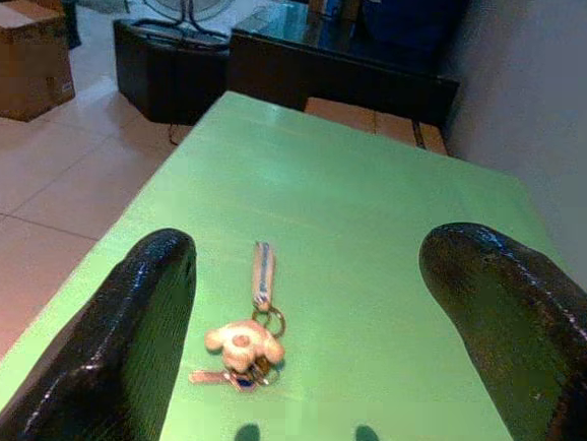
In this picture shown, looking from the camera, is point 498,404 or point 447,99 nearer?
point 498,404

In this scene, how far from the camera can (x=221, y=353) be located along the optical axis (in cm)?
27.1

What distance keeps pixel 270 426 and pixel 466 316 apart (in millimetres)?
189

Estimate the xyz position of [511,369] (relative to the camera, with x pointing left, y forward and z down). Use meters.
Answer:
(-0.039, 0.075, 0.027)

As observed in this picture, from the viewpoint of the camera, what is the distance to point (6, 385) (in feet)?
0.736

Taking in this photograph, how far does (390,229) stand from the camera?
1.378ft

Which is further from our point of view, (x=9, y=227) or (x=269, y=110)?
(x=9, y=227)

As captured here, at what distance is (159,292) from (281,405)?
204 millimetres

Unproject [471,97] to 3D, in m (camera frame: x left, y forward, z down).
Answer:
(-0.357, 0.831, -0.247)

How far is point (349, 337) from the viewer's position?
302mm

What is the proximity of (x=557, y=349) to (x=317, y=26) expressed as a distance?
3.485 feet

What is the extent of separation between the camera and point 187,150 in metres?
0.450

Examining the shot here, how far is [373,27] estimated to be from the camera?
3.304ft

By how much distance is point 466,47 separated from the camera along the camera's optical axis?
921mm

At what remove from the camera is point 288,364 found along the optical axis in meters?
0.275

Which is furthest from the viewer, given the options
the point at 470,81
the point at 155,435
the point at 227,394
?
the point at 470,81

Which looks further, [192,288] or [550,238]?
[550,238]

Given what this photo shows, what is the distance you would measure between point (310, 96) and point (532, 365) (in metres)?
0.903

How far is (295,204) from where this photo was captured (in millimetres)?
416

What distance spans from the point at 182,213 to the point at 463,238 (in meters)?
0.311

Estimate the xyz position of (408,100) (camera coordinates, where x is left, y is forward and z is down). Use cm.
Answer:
(-24.8, 89.4, -25.9)

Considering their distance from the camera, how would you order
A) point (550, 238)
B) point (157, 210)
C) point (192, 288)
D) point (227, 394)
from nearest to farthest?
point (192, 288), point (227, 394), point (157, 210), point (550, 238)
